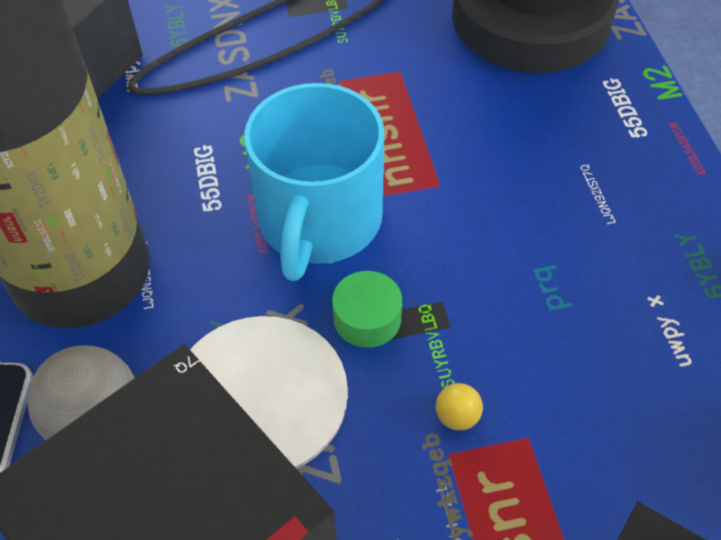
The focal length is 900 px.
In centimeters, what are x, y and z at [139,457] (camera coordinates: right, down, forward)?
(-6.9, 5.9, 28.0)

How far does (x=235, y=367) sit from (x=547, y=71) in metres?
0.321

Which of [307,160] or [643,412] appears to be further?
[307,160]

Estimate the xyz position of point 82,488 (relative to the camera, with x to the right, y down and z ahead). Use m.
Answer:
(-0.085, 0.067, 0.274)

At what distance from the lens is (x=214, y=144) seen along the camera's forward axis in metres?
0.625

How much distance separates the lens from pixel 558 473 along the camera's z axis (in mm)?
486

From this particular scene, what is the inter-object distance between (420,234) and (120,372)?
0.691ft

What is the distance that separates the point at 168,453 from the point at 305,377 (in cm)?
23.7

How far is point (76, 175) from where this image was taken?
0.451 m

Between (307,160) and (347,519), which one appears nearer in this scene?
(347,519)

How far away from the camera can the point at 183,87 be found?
0.652 m

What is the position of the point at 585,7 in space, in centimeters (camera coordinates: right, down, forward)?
(16.3, -19.0, 65.1)

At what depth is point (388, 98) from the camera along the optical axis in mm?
649

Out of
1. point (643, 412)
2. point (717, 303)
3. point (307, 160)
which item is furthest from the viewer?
point (307, 160)

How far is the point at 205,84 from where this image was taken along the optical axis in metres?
0.656

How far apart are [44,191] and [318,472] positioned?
0.671 feet

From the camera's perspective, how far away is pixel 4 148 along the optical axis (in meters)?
0.413

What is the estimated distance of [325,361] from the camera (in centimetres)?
52.2

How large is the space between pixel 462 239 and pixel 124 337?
0.218m

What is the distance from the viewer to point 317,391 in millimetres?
511

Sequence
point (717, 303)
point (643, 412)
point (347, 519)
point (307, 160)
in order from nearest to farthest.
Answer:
point (347, 519) < point (643, 412) < point (717, 303) < point (307, 160)

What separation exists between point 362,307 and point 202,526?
0.873 feet

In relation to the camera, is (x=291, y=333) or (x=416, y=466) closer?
(x=416, y=466)
